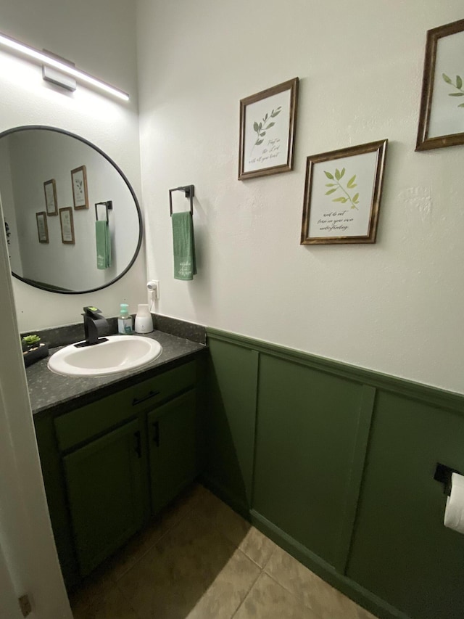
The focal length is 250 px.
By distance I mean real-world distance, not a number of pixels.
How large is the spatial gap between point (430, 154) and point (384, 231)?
0.73 feet

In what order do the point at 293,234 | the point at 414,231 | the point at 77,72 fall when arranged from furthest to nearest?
the point at 77,72, the point at 293,234, the point at 414,231

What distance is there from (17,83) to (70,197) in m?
0.45

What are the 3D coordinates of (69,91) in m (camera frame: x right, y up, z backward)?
(-0.77, 1.04, -1.19)

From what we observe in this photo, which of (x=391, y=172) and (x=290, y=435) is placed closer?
(x=391, y=172)

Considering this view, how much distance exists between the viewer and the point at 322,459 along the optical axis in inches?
41.3

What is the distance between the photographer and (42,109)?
114 cm

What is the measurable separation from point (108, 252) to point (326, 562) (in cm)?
186

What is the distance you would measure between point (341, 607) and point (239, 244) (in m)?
1.56

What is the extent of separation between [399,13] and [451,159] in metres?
0.45

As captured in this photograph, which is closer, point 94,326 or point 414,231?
point 414,231

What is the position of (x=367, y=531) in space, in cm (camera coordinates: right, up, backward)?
(52, -86, -98)

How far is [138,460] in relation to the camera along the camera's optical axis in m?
1.12

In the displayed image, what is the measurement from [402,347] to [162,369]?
3.10ft

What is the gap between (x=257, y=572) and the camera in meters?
1.13

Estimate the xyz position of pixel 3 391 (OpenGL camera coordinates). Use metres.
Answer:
(-0.55, -0.20, -0.61)

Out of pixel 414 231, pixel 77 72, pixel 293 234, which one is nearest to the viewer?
pixel 414 231

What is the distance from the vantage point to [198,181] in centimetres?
124

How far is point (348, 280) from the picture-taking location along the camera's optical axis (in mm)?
895

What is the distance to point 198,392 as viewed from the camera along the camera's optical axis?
1.37m

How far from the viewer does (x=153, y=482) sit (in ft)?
3.95

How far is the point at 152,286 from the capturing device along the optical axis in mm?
1569

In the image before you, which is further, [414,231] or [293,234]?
[293,234]
